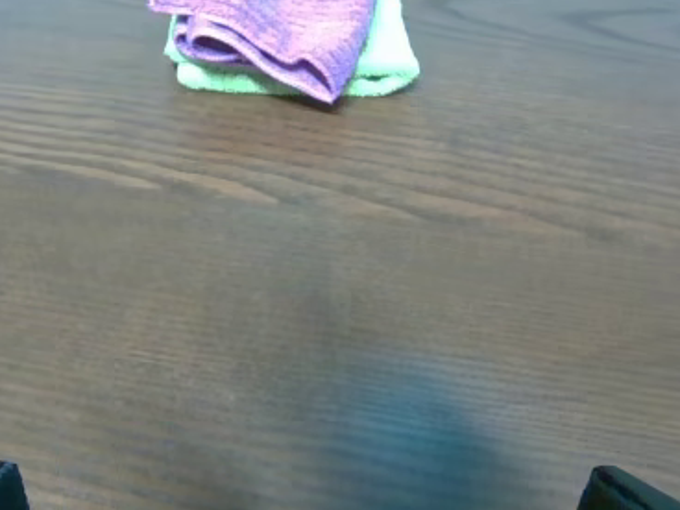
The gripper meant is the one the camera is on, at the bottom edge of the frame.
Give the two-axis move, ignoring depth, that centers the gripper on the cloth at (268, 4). left by 1.6 cm, then up by 6.4 cm
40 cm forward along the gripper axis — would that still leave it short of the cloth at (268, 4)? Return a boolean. false
